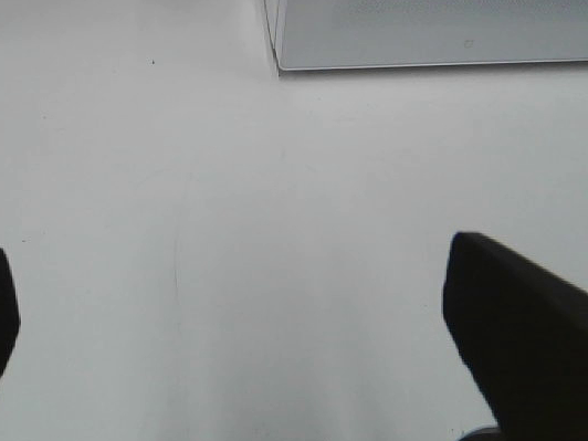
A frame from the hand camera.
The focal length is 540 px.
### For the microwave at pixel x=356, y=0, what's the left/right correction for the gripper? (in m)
right by 0.112

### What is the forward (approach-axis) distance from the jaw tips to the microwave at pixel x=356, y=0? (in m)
0.388

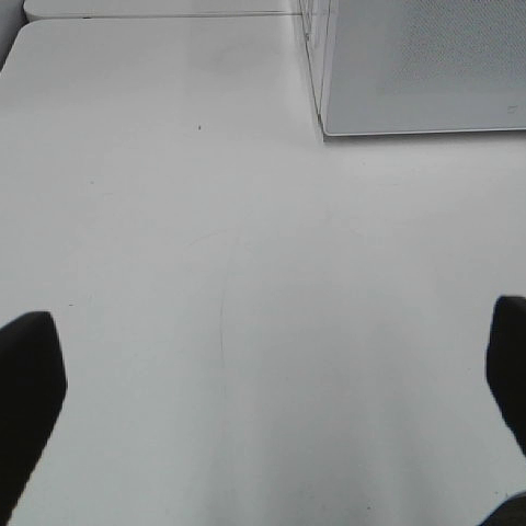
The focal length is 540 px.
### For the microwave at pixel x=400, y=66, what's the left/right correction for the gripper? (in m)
right by 0.112

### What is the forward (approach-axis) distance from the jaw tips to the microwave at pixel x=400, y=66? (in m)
0.389

